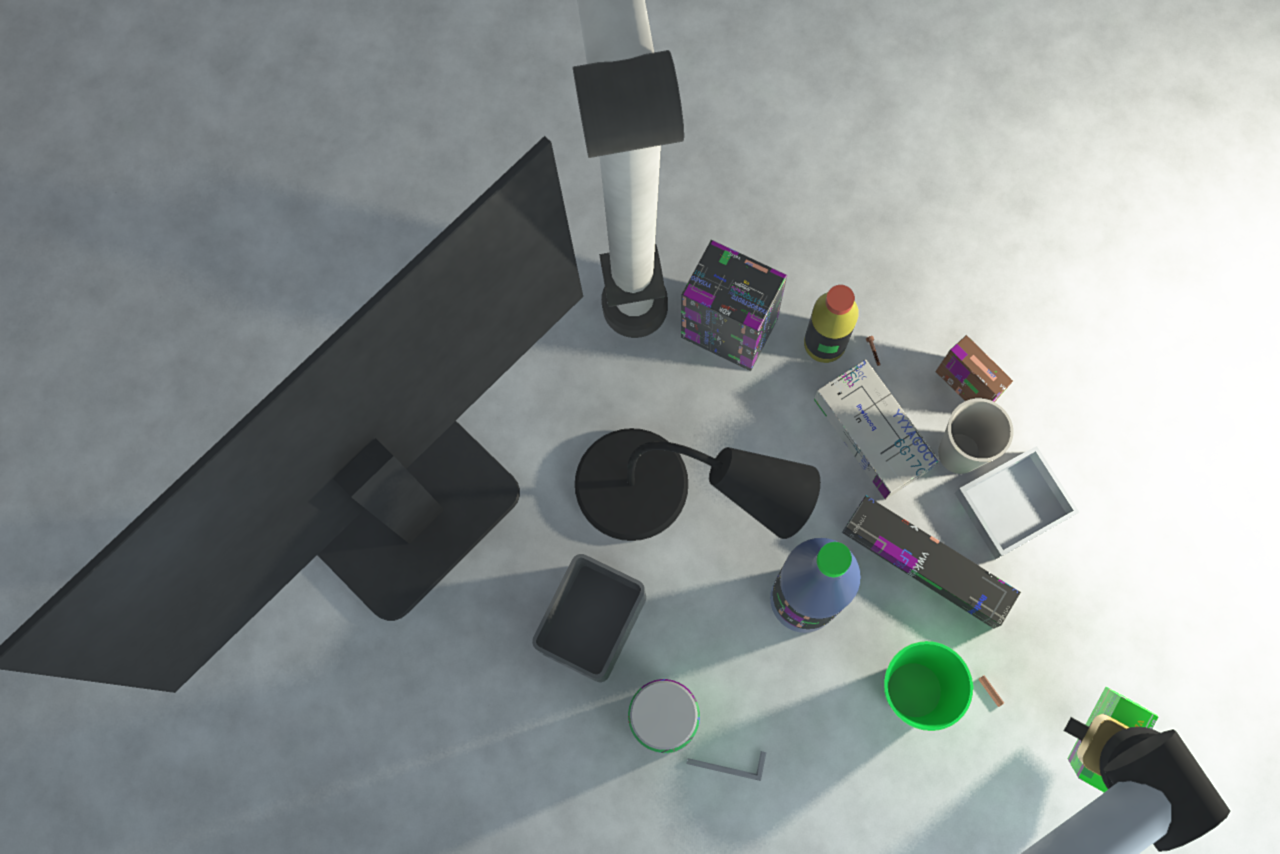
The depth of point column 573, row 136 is 5.3 feet.
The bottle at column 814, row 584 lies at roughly 4.0 feet from the camera.
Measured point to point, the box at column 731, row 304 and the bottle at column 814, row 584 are 1.1 feet apart.
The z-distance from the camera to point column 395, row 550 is 4.8 feet.
